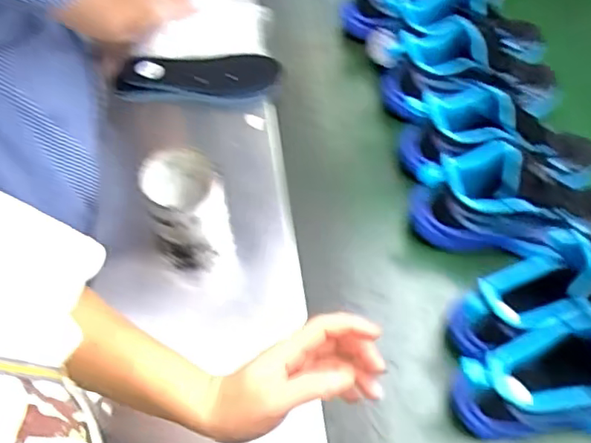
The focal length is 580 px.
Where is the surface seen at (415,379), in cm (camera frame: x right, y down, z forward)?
(13.1, 17.4, 64.1)

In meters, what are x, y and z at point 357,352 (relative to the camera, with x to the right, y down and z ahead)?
(0.043, 0.090, 0.399)

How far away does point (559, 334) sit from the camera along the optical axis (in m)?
0.553

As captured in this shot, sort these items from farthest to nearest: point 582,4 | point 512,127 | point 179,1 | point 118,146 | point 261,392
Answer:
point 582,4, point 179,1, point 118,146, point 512,127, point 261,392

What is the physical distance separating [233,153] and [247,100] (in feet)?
0.262

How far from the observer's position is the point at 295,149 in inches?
33.20

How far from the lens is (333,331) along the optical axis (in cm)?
39.0

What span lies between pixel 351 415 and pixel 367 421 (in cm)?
1.8

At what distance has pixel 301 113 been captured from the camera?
0.835m

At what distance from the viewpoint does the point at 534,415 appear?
543mm

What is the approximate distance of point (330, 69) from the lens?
901 mm

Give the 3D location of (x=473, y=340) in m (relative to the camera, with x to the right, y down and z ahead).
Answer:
(0.188, 0.125, 0.614)

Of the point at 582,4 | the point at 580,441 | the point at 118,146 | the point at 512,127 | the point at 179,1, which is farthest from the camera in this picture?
the point at 582,4

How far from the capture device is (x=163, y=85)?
80.0cm

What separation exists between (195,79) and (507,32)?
449 mm

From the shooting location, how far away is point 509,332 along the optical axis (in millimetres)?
577

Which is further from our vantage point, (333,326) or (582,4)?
(582,4)

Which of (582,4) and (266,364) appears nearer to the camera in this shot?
(266,364)

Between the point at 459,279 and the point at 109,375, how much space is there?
446 mm

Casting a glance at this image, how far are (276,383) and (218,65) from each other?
552 millimetres

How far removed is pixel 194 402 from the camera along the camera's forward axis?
393mm

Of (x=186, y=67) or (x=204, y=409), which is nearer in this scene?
(x=204, y=409)

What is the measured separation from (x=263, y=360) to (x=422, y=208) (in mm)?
369
